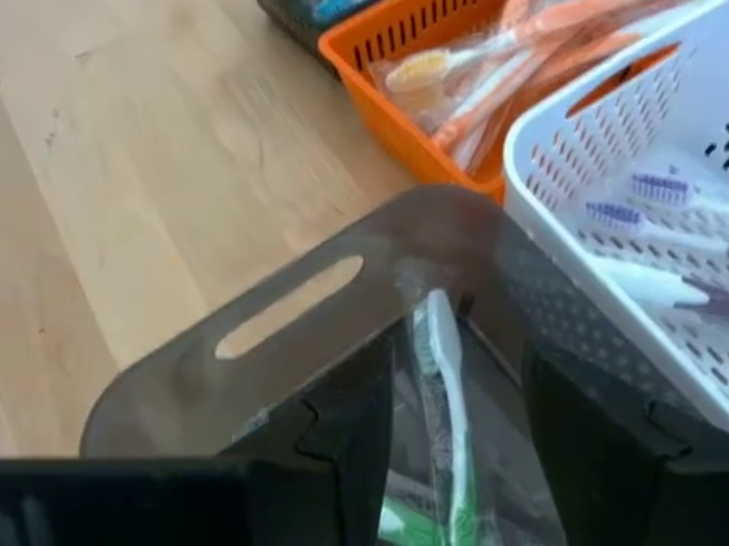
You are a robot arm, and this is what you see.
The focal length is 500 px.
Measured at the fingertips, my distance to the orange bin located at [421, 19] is 203 millimeters.
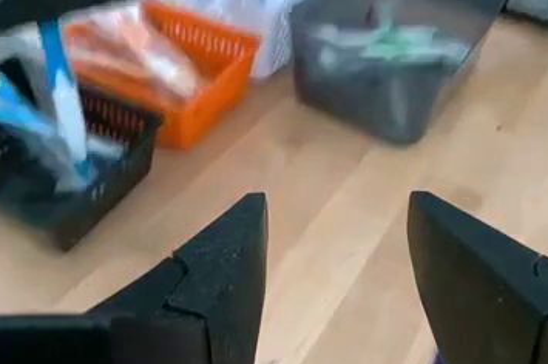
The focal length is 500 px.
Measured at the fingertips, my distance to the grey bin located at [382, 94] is 284 millimeters.
